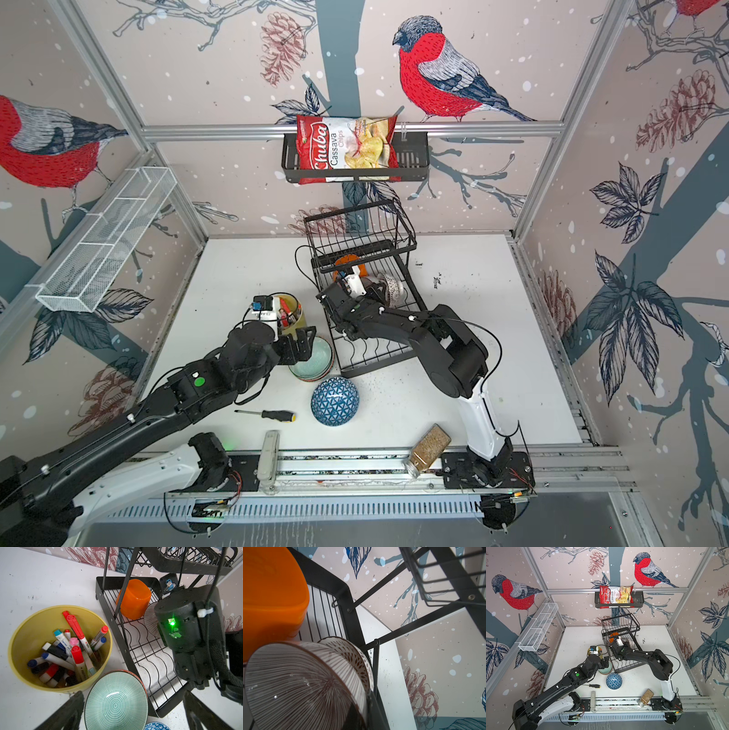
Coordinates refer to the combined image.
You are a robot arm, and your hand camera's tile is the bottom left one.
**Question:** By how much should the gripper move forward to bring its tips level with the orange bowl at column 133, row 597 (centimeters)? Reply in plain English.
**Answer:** Along where the gripper points, the separation between its tips and the orange bowl at column 133, row 597 is 27 centimeters.

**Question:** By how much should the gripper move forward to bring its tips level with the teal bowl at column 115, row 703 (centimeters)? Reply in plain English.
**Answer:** Along where the gripper points, the separation between its tips and the teal bowl at column 115, row 703 is 8 centimeters.

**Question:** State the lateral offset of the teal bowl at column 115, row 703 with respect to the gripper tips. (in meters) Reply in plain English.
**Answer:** Taken left-right from the claw, the teal bowl at column 115, row 703 is located 0.04 meters to the left.

